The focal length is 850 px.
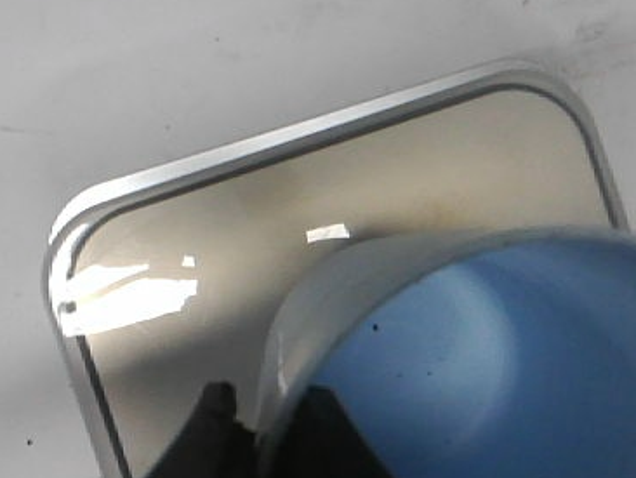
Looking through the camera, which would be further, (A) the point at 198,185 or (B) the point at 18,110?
(B) the point at 18,110

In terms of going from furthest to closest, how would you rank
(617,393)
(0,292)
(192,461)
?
(0,292), (617,393), (192,461)

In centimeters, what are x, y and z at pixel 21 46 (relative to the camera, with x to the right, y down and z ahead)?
(-8.4, -5.4, 23.9)

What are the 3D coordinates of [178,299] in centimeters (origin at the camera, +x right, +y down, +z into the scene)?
(-3.4, 1.5, 20.3)

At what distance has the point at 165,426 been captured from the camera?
203mm

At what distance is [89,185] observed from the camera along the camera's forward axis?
0.239 metres

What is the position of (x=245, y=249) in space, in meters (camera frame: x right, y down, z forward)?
(-0.017, 0.003, 0.204)

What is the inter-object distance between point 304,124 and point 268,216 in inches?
1.31

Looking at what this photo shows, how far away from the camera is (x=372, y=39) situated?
24.8cm

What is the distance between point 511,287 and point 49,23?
5.79 inches

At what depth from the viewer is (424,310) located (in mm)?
195

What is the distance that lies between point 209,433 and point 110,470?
107 mm

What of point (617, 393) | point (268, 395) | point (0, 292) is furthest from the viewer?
point (0, 292)

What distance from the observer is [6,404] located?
237 mm

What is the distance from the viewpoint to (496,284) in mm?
192

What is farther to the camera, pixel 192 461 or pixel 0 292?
pixel 0 292

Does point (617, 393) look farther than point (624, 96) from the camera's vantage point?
No

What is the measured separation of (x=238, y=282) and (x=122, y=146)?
0.207ft

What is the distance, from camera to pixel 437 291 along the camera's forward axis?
0.196m

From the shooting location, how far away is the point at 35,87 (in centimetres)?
23.9

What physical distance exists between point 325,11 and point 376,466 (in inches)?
6.85

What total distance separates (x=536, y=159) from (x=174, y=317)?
0.097 m

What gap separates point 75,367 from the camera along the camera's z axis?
0.204 m
